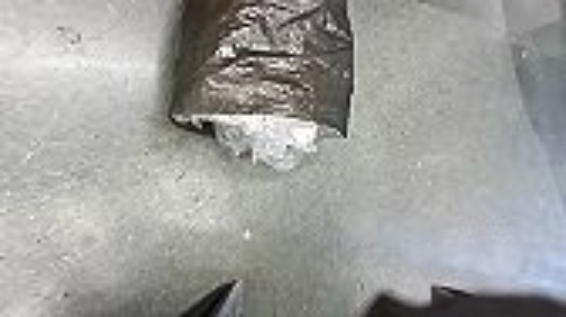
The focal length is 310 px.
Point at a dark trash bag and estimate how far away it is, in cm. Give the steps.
Location: (267, 55)
Edge pixels: (178, 60), (350, 67)
Size in pixels = √((350 - 178)² + (67 - 60)²) = 172 px
Real size ≈ 26.3 cm
Depth = focal length × real size / size in pixels = 310 × 26.3 / 172 = 47.4 cm
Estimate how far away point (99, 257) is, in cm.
46.8
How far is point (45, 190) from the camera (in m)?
0.436
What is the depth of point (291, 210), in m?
0.665
